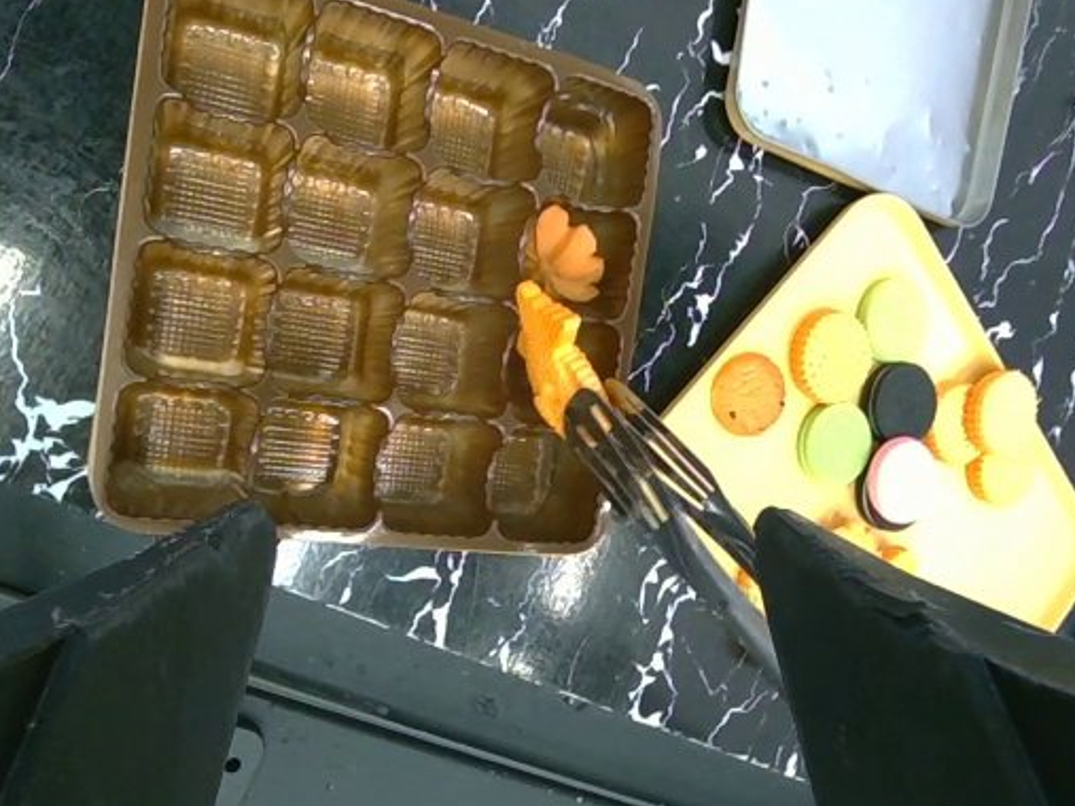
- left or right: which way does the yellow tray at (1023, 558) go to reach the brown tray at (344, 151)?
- left
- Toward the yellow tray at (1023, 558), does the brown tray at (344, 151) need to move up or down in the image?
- down
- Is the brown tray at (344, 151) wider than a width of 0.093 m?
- yep
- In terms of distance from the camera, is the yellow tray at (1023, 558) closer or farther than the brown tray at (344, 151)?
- farther
